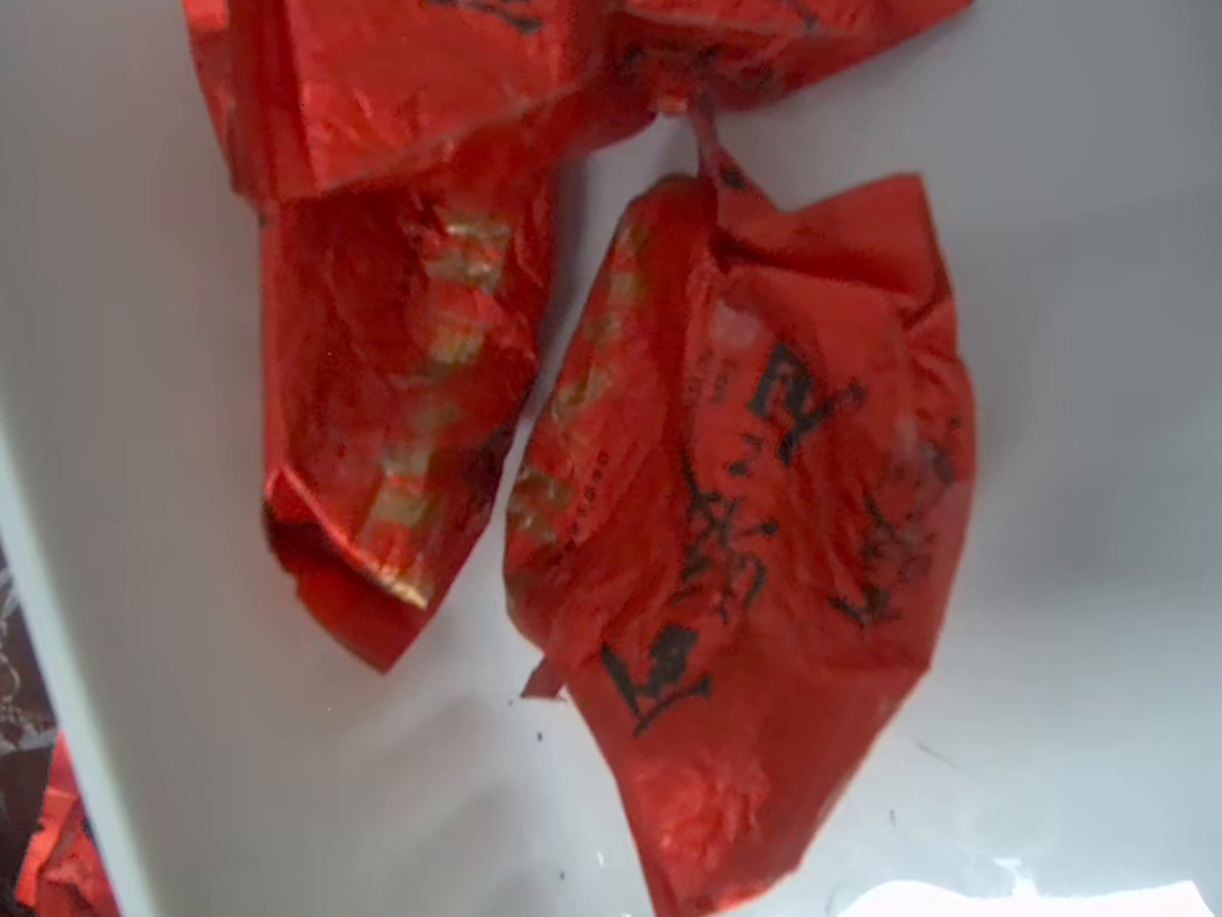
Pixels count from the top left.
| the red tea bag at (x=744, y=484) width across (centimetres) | 6.0 |
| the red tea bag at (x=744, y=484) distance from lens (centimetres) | 10.6 |
